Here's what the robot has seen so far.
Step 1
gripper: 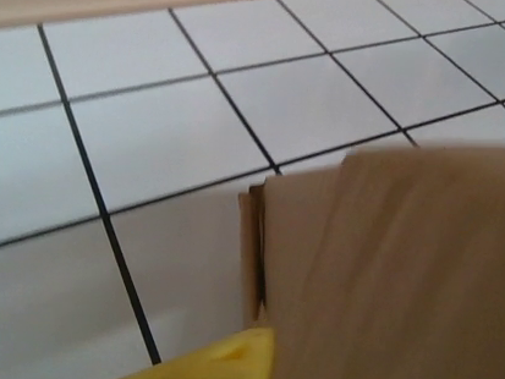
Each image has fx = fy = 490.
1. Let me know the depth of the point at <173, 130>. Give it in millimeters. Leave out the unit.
311
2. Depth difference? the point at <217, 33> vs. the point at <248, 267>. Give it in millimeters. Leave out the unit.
152
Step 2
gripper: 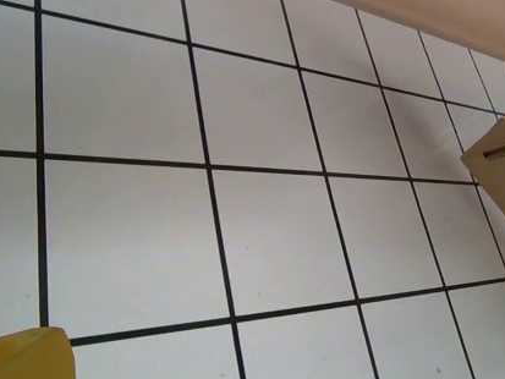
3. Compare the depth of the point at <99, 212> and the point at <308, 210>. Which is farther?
point at <308, 210>
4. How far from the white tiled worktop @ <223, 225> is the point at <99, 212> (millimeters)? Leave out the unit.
75
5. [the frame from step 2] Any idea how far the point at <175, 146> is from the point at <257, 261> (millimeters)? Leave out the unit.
91
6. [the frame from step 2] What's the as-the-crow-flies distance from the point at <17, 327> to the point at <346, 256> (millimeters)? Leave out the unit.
212
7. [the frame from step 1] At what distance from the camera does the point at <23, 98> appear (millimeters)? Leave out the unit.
321
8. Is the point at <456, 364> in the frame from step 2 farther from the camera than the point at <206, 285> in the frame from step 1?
yes
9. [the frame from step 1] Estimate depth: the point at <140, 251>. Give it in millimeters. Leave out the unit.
248
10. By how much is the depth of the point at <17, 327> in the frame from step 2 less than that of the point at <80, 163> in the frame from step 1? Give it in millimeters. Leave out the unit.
50
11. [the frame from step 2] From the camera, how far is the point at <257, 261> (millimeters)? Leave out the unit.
314
